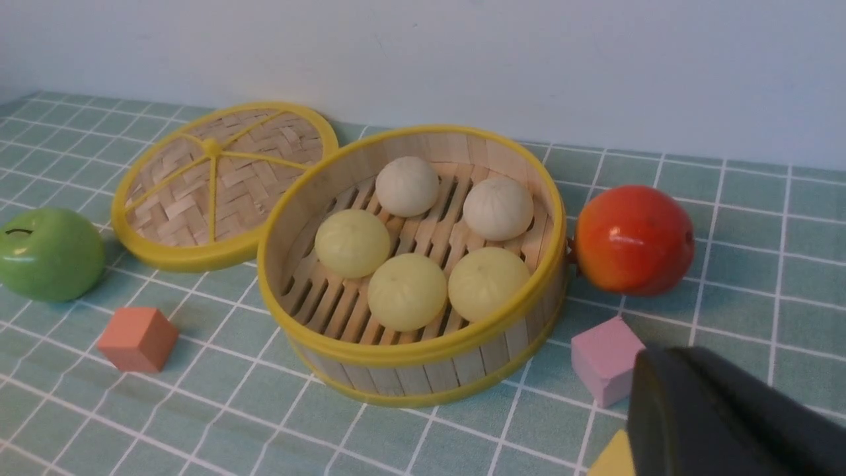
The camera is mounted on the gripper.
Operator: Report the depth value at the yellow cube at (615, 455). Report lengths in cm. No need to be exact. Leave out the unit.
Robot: 32
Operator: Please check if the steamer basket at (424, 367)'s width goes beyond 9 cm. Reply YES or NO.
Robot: YES
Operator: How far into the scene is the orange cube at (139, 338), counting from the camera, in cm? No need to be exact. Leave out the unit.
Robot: 44
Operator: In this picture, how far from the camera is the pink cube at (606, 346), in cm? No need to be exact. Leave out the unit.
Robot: 37
